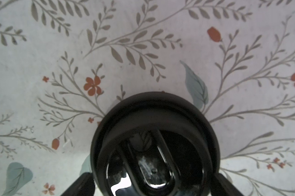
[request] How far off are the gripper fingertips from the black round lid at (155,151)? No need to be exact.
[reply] Around 0.02 m to the black round lid at (155,151).
